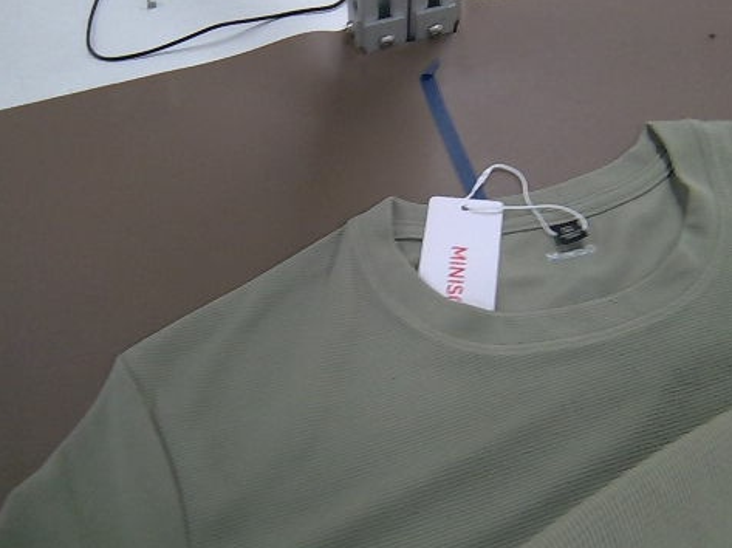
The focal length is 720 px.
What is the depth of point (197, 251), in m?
0.398
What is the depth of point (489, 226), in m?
0.390
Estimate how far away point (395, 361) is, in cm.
35.5
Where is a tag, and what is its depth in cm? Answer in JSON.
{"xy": [460, 250], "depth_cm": 38.4}
